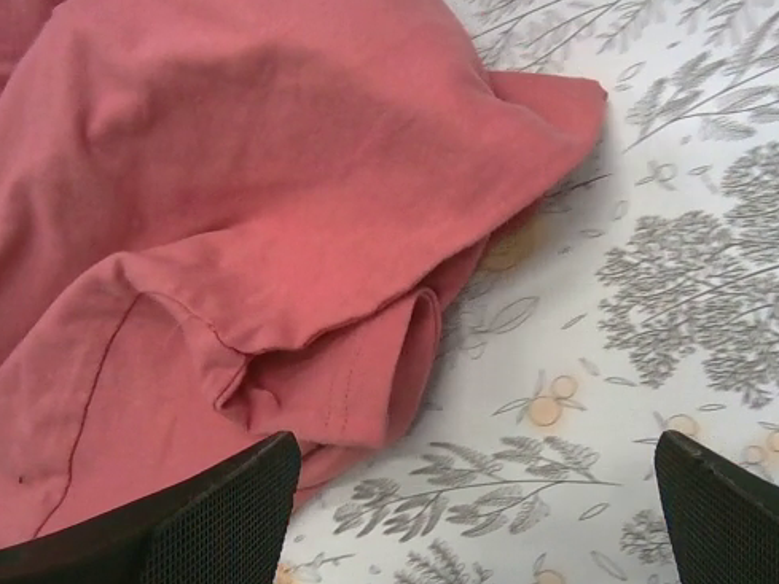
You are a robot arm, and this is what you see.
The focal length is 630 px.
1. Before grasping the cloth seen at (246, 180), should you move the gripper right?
No.
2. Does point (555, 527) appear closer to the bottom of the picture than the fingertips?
Yes.
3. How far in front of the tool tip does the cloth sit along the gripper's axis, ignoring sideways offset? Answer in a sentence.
The approach depth from the fingertips to the cloth is about 0.111 metres.
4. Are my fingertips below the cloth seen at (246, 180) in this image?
Yes.
